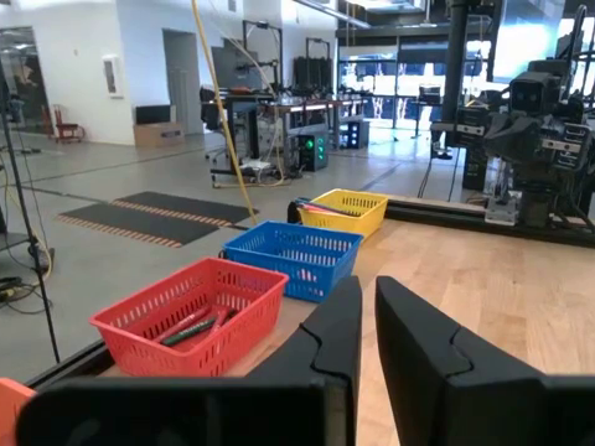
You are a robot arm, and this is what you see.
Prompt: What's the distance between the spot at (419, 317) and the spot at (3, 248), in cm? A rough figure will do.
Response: 317

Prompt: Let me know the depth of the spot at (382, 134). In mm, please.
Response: 5651

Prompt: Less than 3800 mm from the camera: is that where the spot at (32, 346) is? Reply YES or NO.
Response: YES

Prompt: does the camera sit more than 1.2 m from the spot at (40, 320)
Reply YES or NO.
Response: YES

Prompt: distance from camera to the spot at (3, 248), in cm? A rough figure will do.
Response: 265

